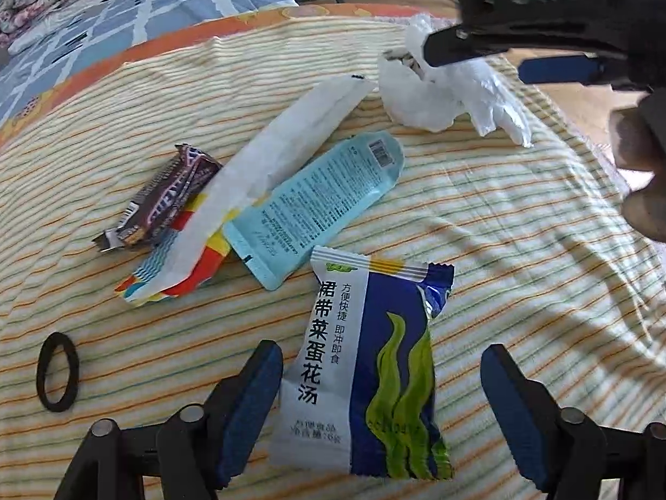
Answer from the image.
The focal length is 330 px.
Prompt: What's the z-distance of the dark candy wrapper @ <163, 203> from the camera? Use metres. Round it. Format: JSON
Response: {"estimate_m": 0.14}

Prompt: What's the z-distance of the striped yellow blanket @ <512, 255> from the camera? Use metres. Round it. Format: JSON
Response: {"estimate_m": 0.18}

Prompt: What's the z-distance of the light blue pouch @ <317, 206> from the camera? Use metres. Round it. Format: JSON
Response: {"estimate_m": 0.16}

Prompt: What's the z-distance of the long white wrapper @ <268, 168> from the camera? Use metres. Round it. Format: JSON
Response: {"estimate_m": 0.16}

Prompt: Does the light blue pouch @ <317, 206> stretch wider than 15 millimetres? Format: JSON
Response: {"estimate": true}

